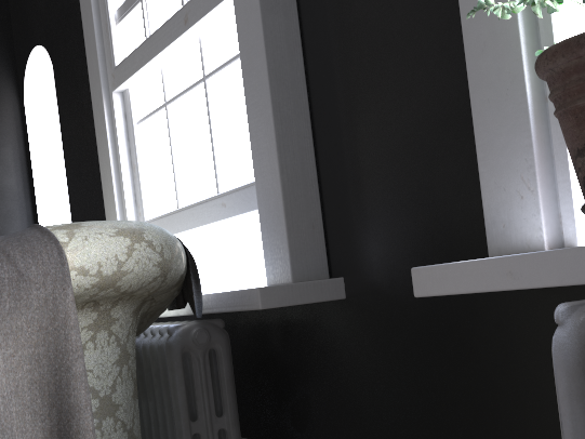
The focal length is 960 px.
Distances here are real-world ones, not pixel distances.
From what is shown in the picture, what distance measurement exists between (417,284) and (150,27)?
2294mm

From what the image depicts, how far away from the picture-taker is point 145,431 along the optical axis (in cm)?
360

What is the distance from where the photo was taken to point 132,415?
105 inches

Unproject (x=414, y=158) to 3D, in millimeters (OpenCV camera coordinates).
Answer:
(325, -161, 2627)

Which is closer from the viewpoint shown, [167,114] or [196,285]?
[196,285]

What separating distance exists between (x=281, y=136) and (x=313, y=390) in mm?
860

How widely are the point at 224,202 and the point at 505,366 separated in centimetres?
152

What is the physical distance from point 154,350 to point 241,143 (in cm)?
82

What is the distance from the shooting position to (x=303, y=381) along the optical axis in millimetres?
3269

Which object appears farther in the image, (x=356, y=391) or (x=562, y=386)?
(x=356, y=391)

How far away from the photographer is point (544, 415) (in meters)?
2.25

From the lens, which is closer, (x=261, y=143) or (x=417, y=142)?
(x=417, y=142)

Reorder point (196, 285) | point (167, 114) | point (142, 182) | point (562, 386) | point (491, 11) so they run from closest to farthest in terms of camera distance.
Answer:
1. point (562, 386)
2. point (491, 11)
3. point (196, 285)
4. point (167, 114)
5. point (142, 182)

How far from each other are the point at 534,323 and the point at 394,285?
0.56 m

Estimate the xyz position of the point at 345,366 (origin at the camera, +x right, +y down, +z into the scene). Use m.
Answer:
(0.17, 0.46, 3.02)

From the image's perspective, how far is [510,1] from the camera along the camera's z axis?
207 cm

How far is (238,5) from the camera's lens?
3.18 m

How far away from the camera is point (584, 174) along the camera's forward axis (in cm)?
170

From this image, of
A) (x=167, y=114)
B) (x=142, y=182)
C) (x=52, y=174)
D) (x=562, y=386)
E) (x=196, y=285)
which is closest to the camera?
(x=562, y=386)

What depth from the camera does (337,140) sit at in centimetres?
296

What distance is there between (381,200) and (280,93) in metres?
0.52

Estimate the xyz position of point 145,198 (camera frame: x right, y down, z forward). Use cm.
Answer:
(-68, -10, 441)

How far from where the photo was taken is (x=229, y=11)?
3.49 metres
